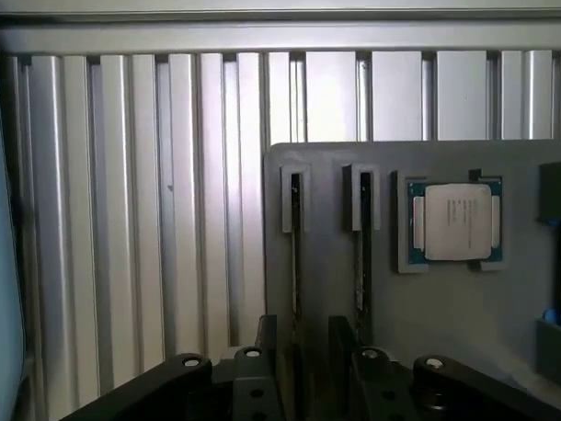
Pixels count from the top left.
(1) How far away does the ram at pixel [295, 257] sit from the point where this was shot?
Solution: 20.8 cm
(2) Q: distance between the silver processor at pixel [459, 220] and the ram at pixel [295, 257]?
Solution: 9.3 cm
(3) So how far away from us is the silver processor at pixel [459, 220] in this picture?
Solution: 19.9 cm
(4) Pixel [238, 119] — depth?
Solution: 21.8 cm
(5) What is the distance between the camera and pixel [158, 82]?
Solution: 21.8 cm
